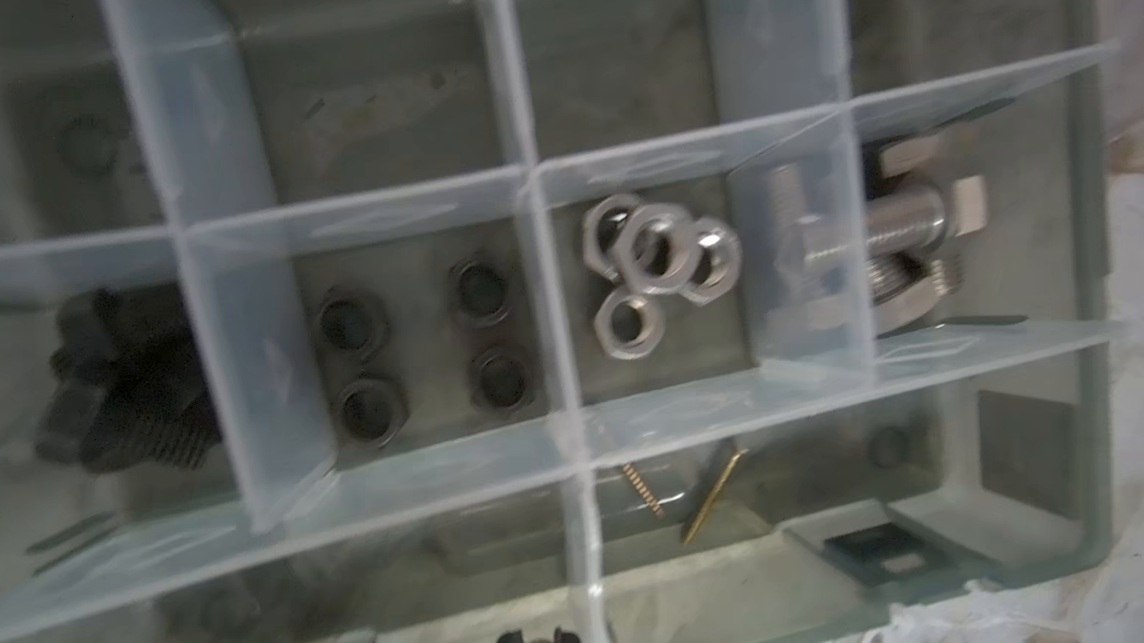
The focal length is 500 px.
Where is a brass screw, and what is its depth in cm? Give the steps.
Position in the image: (739, 450)
Edge pixels: (684, 545), (740, 447)
Span in the image = √((740 − 684)² + (545 − 447)²) = 113 px
Real span ≈ 3.9 cm
Depth = focal length × real span ÷ span in the image = 500 × 3.9 ÷ 113 = 17.3 cm
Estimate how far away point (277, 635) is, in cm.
17.1
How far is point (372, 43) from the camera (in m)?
0.149
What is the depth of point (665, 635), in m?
0.151
